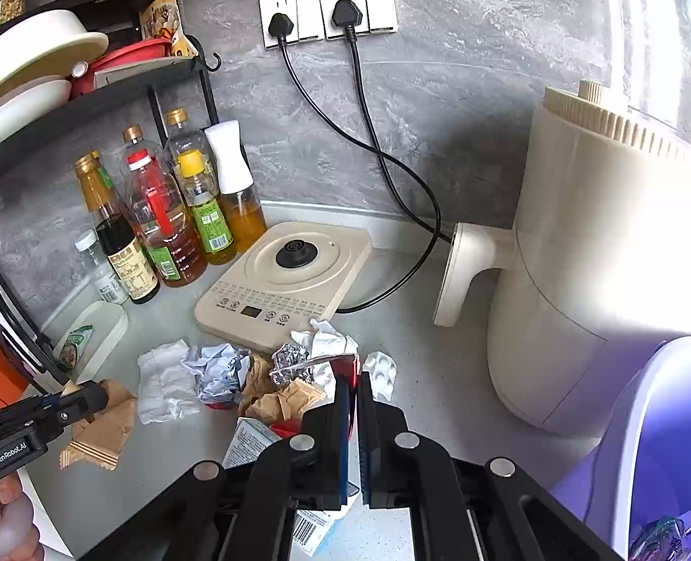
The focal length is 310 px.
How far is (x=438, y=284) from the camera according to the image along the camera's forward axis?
15.15 inches

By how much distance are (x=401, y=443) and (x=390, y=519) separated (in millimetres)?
185

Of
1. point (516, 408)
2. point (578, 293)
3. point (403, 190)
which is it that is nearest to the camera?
point (578, 293)

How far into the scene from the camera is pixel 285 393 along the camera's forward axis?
0.855 ft

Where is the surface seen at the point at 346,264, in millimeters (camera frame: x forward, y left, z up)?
(390, -2, 20)

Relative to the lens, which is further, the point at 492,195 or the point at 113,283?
the point at 113,283

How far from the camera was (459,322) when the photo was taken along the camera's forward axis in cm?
33.1

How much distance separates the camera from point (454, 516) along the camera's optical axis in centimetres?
4.3

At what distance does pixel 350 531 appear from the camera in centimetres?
18.1

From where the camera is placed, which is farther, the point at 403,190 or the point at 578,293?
the point at 403,190

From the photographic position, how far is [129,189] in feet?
1.185

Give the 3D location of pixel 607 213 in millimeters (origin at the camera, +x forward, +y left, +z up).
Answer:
(110, -128, 36)

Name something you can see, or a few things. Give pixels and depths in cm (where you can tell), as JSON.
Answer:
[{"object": "small box", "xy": [257, 440], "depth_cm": 20.4}, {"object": "red carton scrap", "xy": [346, 367]}, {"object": "purple trash bin", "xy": [677, 435]}, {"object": "cream air fryer", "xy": [601, 258], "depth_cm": 12.2}]

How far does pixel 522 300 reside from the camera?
0.199 meters

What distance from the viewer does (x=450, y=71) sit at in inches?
10.80

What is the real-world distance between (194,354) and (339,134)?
0.319 m

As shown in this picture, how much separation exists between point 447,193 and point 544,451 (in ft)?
1.042

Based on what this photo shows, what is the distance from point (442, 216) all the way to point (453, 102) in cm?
15.6
